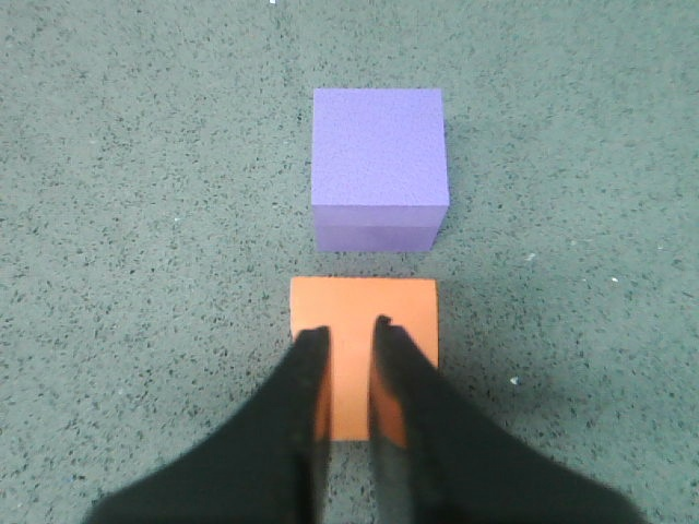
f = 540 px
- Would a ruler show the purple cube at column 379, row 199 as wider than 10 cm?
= no
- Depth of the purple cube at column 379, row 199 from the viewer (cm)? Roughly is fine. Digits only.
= 23
